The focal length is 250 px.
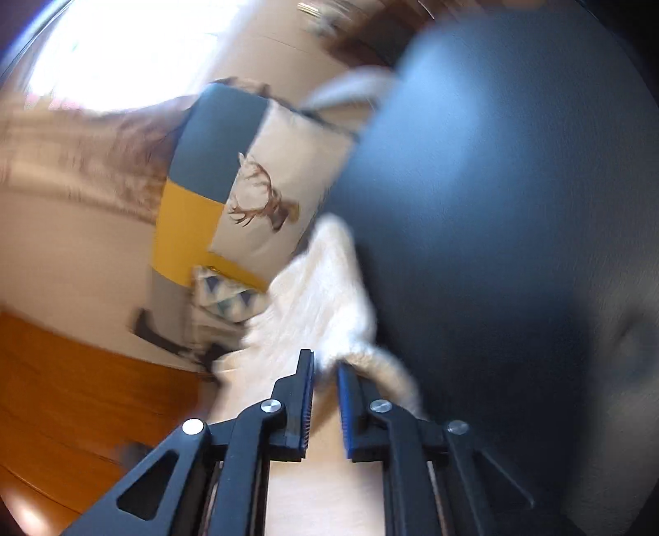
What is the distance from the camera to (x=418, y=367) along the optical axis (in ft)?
0.408

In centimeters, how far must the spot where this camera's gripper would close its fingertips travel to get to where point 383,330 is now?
4.7

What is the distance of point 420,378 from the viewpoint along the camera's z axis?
121 mm

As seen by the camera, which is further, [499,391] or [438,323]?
[438,323]

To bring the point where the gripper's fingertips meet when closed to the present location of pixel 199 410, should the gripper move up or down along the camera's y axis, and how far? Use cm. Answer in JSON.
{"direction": "down", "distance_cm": 72.0}

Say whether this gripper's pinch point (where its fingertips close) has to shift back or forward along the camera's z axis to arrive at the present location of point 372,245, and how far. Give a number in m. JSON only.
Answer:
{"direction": "forward", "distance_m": 0.059}

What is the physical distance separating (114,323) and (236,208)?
47.58 inches

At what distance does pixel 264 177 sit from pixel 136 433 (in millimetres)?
1437

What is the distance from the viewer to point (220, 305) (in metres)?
0.794

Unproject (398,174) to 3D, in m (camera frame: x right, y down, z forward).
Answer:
(0.058, -0.089, 0.179)

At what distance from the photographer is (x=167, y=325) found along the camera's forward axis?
1002mm

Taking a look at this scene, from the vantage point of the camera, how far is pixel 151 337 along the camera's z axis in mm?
1086

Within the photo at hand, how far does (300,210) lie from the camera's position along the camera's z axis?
64.4 centimetres

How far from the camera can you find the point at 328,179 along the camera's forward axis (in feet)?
2.007

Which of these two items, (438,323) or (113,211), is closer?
(438,323)

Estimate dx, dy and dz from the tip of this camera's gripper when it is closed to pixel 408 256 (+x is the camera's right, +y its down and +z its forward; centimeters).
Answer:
(5.2, -5.7, 2.4)

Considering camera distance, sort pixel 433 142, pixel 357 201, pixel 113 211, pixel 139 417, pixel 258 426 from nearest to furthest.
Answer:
pixel 258 426
pixel 433 142
pixel 357 201
pixel 113 211
pixel 139 417

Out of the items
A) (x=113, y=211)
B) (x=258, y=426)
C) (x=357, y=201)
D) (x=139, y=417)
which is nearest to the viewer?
(x=258, y=426)

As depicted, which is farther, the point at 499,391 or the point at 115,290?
the point at 115,290

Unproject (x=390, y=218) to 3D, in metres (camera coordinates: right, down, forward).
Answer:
(0.049, -0.051, 0.177)

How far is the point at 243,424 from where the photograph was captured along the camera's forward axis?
0.221 ft

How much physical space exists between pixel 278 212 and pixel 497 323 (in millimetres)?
624

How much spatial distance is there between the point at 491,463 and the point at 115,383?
1776 mm

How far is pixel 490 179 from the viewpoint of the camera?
0.349 feet

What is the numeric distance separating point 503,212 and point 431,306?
0.207 ft

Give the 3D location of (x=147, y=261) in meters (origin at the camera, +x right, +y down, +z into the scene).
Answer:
(-0.867, -0.133, 1.025)

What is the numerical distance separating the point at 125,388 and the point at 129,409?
15.5 centimetres
